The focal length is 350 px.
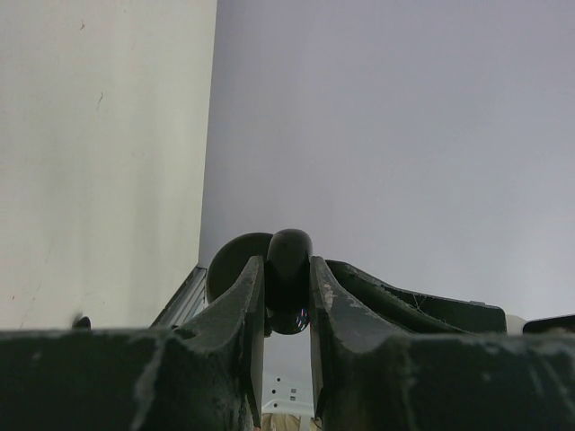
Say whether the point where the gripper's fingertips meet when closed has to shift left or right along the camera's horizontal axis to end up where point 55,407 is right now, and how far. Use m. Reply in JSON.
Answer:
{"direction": "left", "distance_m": 0.018}

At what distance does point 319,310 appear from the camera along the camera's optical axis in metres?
0.09

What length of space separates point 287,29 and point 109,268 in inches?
21.77

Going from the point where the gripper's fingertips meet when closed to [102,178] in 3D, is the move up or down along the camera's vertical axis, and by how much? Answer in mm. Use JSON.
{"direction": "up", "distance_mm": 53}

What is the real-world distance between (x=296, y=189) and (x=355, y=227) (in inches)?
5.98

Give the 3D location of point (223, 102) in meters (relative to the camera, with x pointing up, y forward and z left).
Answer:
(0.228, 0.713, 0.142)

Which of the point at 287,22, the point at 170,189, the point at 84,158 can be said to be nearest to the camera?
the point at 84,158

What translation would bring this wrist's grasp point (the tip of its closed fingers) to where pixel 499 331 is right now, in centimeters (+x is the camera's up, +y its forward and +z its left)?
(-4.9, 5.2, -12.2)

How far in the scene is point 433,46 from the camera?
2.201 feet

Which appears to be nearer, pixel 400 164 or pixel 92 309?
pixel 92 309

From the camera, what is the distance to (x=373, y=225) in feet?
2.48

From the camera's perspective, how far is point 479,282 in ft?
2.54

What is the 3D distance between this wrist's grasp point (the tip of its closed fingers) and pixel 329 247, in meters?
0.63

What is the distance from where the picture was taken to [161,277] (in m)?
0.53

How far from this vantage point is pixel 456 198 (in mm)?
735

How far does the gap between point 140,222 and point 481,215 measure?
0.67 meters

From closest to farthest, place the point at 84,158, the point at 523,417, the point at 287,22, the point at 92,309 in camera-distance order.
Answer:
the point at 523,417 → the point at 84,158 → the point at 92,309 → the point at 287,22

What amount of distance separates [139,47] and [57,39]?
0.13m

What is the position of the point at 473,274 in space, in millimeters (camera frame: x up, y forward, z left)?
(-132, 772, -401)

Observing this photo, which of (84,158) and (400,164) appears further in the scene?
(400,164)

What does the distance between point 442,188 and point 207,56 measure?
1.726 ft

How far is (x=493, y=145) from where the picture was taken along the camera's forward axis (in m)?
0.71

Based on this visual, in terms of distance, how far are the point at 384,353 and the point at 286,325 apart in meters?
0.11

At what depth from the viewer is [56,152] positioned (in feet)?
0.83

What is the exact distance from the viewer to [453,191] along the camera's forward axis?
73.3 centimetres

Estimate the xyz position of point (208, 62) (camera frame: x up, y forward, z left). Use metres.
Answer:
(0.266, 0.608, 0.147)

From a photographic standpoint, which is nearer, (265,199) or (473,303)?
(473,303)
